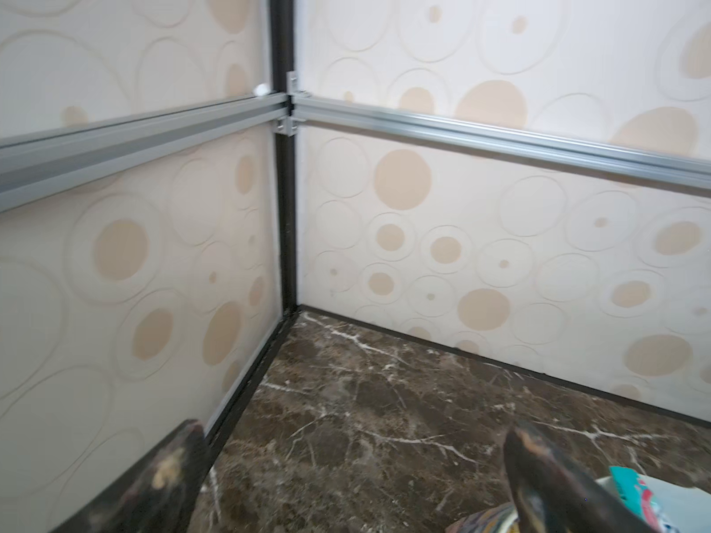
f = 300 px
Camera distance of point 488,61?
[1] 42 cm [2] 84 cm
1
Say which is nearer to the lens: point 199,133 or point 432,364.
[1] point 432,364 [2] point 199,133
2
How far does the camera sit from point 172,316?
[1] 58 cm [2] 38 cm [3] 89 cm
2
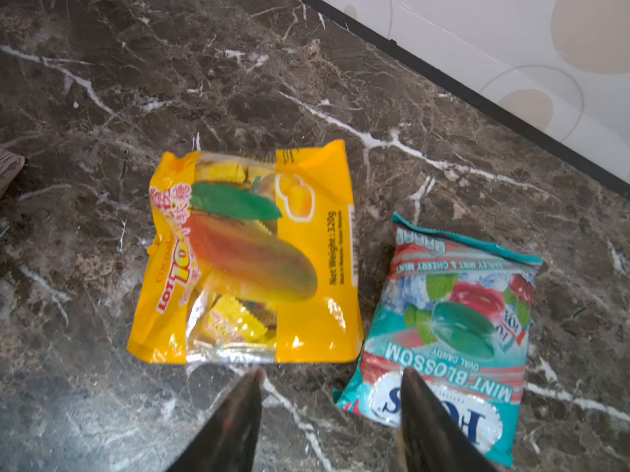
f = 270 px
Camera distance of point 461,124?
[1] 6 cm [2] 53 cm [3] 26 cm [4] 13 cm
3
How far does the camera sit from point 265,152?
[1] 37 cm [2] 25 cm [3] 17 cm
2
